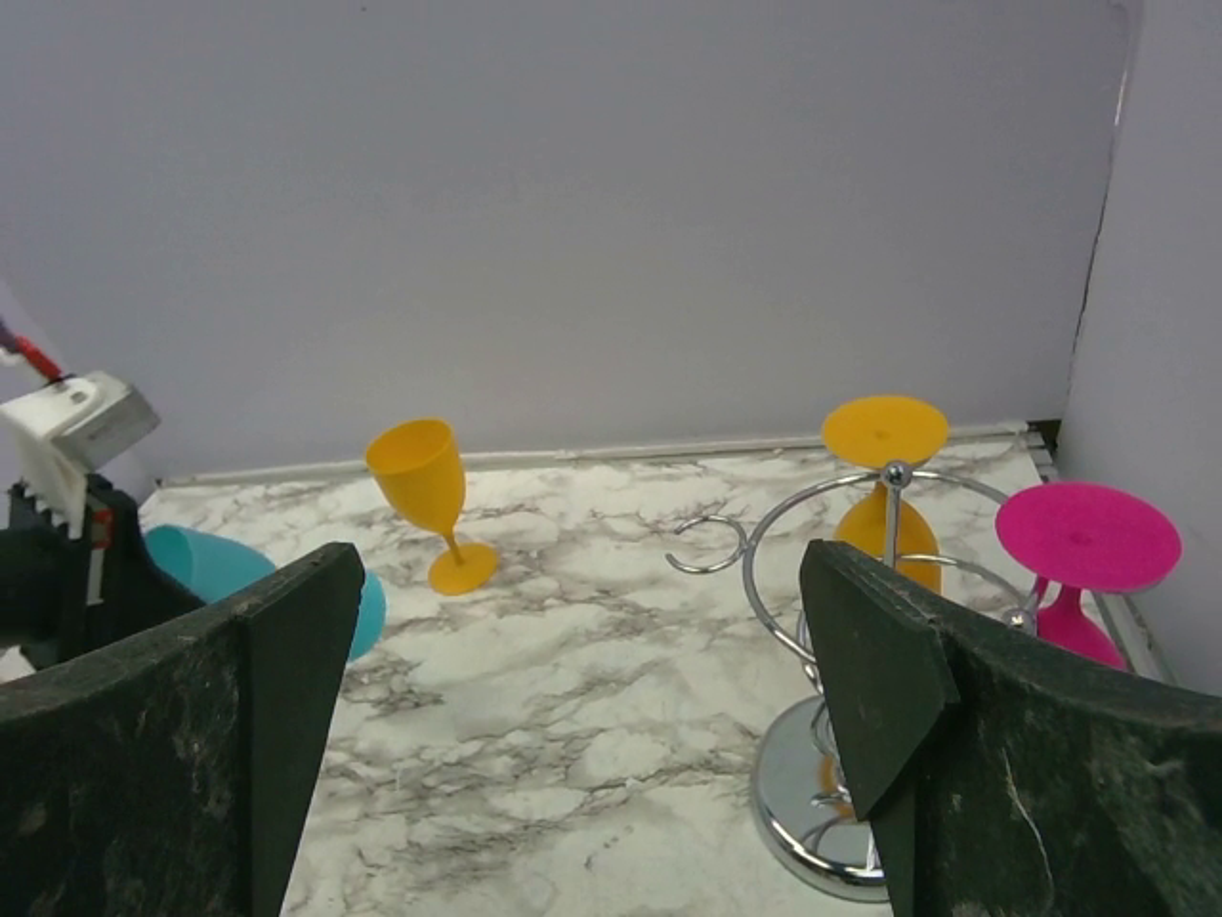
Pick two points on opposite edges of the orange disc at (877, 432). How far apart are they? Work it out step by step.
Physical size ≈ 7.3 cm
Edge pixels: (823, 432), (948, 432)
Size in pixels = 948 - 823 = 125 px
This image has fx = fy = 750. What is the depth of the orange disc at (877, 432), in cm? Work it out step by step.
Depth = focal length * physical size / size in pixels = 750 * 7.3 / 125 = 43.8 cm
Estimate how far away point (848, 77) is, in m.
0.64
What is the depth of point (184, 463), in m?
1.06
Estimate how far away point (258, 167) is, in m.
0.76
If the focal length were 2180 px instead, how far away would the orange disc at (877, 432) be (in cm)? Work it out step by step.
Depth = focal length * physical size / size in pixels = 2180 * 7.3 / 125 = 127.3 cm
